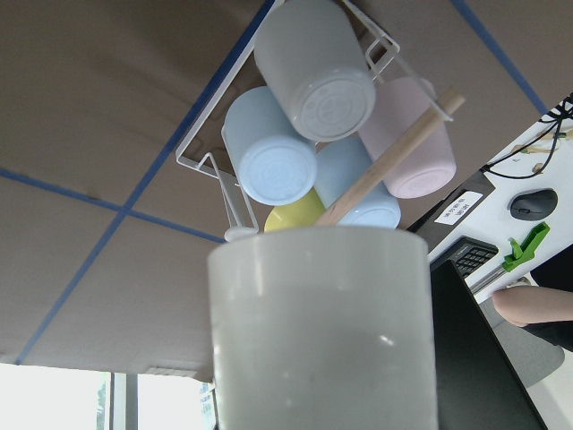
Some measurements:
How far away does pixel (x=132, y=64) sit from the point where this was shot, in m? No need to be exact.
Somewhere near 0.37 metres.
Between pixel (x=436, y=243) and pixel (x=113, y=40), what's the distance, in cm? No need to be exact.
My estimate is 65 centimetres.
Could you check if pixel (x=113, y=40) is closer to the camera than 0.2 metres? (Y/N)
N
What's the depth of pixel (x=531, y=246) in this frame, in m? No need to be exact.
1.01 metres.
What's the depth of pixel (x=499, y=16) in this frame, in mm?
About 430 millimetres.
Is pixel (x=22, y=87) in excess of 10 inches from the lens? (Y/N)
Y
